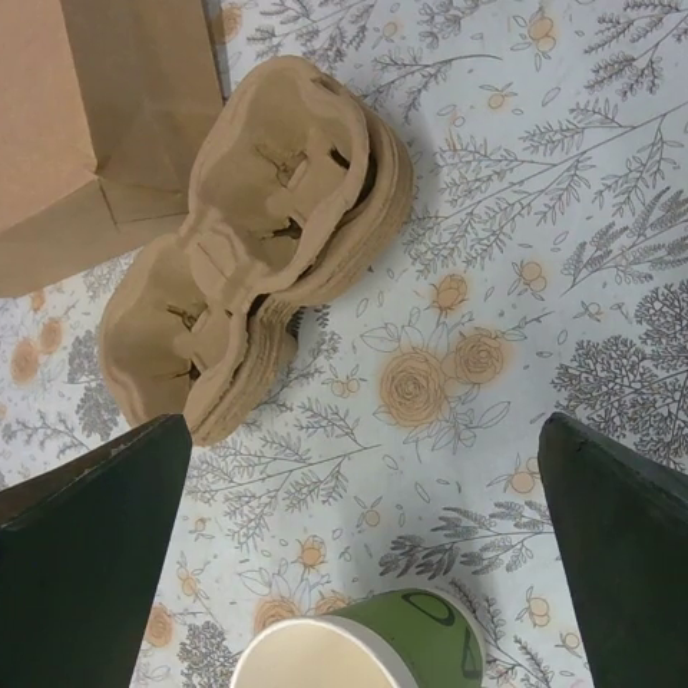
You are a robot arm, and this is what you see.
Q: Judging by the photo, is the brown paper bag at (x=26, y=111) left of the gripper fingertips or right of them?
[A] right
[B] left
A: B
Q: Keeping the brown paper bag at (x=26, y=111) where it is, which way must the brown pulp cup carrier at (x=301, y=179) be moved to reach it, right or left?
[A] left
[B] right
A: A
